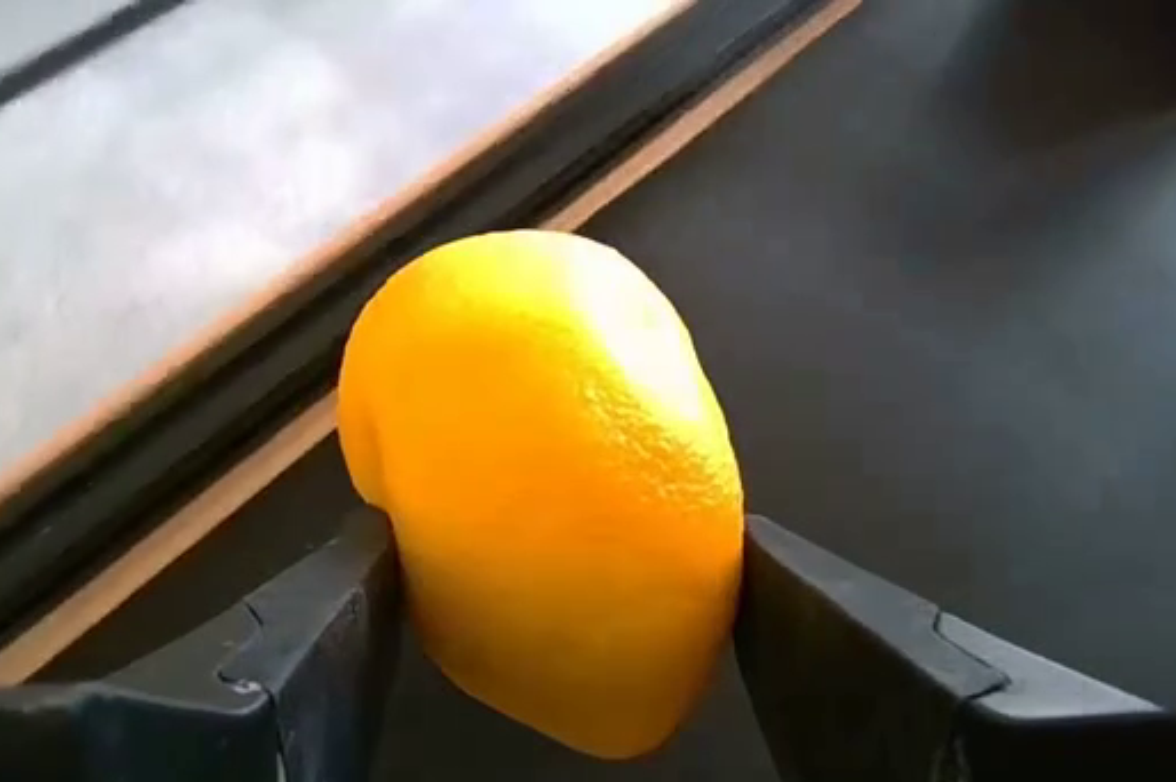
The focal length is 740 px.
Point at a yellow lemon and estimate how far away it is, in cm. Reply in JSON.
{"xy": [534, 437], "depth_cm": 8.9}
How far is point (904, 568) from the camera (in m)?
0.175
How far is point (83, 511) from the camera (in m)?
0.160
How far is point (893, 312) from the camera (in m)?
0.203
